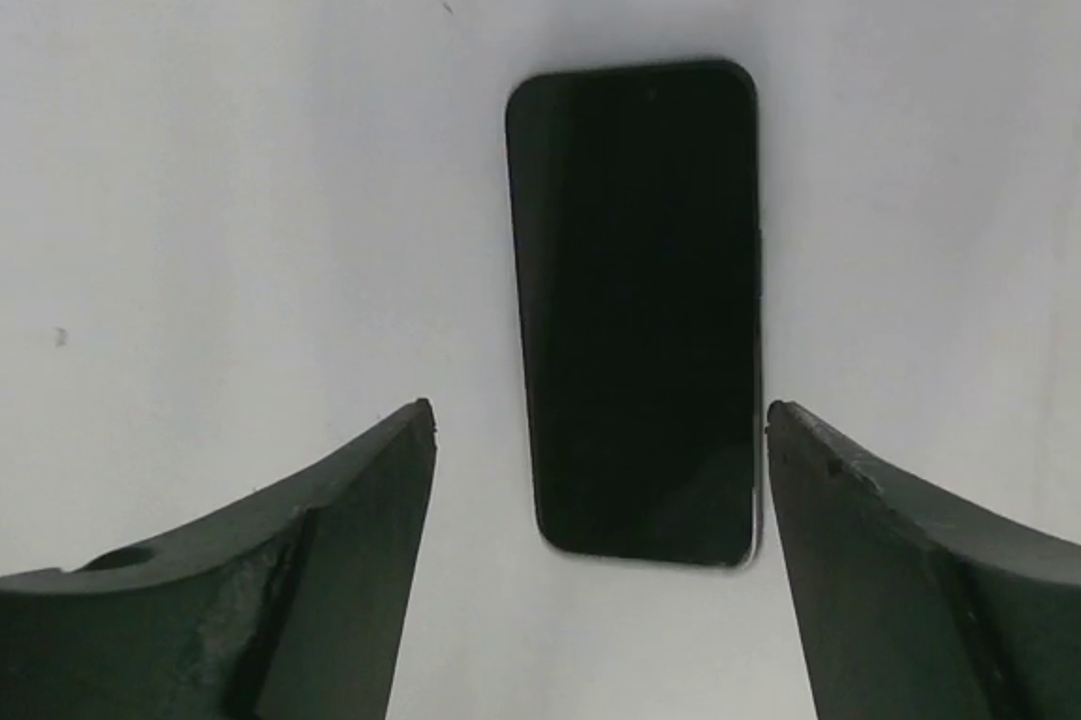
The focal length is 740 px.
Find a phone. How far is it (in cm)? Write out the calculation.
Position in the image: (632, 160)
Opposite edges: (630, 68), (641, 558)
Apparent size = √((641 − 630)² + (558 − 68)²) = 490 px
Actual size ≈ 14.4 cm
Depth = focal length × actual size ÷ apparent size = 740 × 14.4 ÷ 490 = 21.7 cm
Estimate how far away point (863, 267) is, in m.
0.193
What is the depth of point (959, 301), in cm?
18.8
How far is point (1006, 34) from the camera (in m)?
0.173
